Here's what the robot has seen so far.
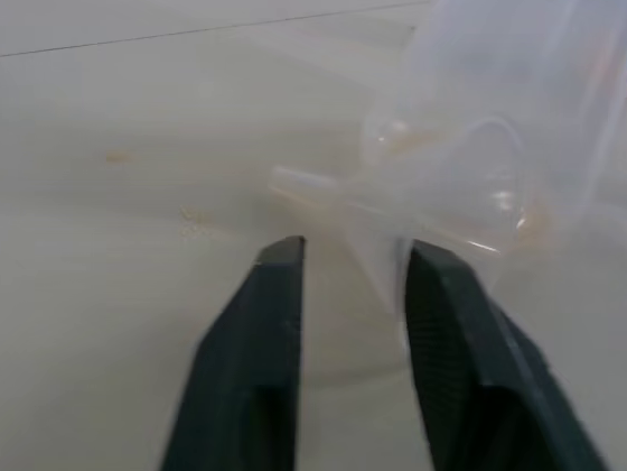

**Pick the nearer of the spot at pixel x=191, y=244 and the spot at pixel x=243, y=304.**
The spot at pixel x=243, y=304

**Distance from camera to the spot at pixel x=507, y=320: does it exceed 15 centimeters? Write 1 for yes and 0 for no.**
0

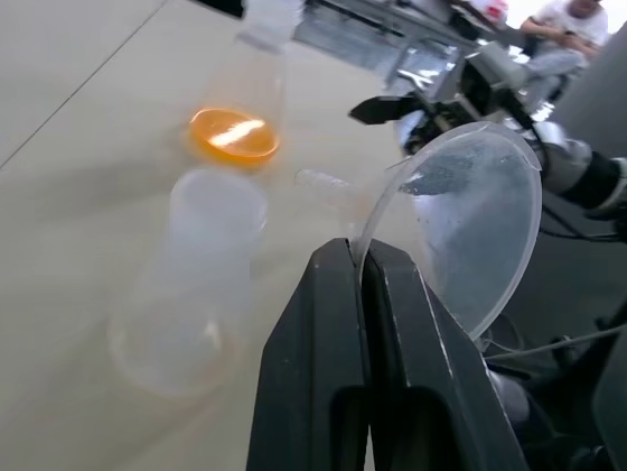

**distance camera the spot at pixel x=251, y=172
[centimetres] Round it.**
Roughly 44 centimeters

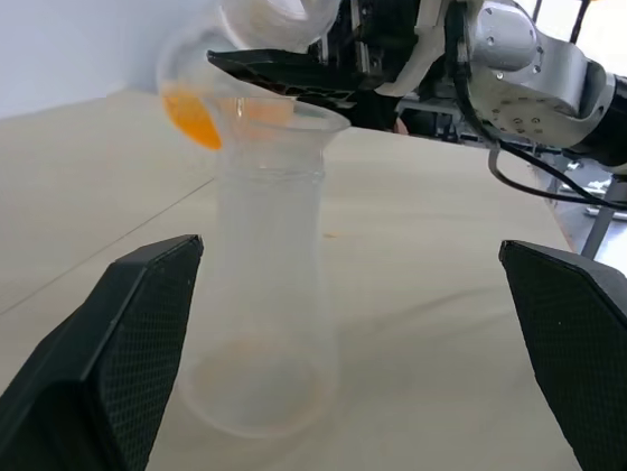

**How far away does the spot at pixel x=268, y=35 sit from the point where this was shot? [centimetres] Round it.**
Roughly 18 centimeters

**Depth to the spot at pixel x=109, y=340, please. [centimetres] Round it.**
Roughly 6 centimeters

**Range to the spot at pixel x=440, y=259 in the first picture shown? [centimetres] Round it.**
Roughly 8 centimeters

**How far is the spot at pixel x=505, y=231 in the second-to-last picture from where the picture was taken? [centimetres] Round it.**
Roughly 14 centimeters

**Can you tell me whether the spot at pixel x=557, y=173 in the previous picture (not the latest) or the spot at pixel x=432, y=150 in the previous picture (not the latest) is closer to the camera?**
The spot at pixel x=432, y=150 in the previous picture (not the latest)

